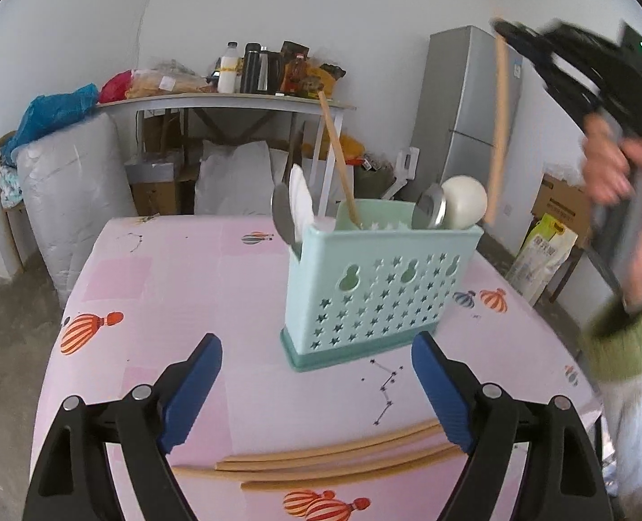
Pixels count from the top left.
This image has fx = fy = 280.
Is the spot at x=167, y=184 out past 80 cm from the camera? Yes.
Tell me the distance between the camera and the spot at x=156, y=360. (in cm) About 21 cm.
From this vantage point, how far off is the spot at x=369, y=60? (in cm) About 178 cm.
